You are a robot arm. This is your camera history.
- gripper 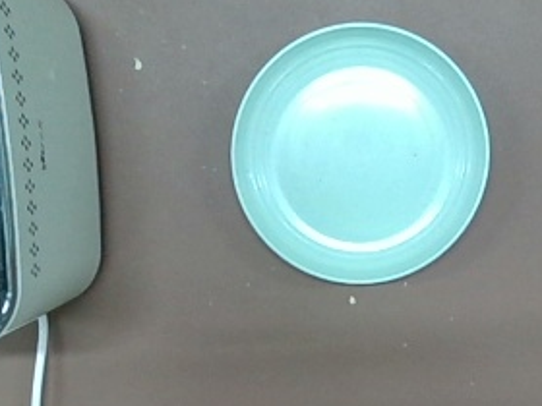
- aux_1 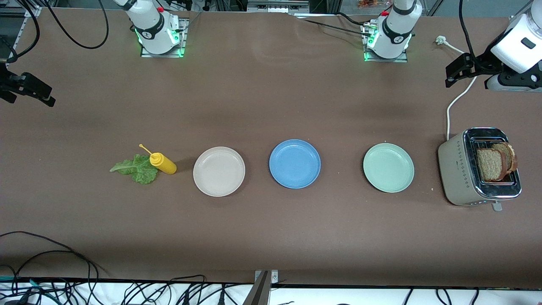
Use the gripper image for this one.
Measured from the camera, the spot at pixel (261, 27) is 60.5 centimeters away.
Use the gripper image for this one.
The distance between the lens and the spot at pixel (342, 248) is 60.2 centimeters.
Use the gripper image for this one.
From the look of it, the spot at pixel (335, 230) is 60.3 centimeters from the camera.
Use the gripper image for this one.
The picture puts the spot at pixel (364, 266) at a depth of 59.6 centimeters.
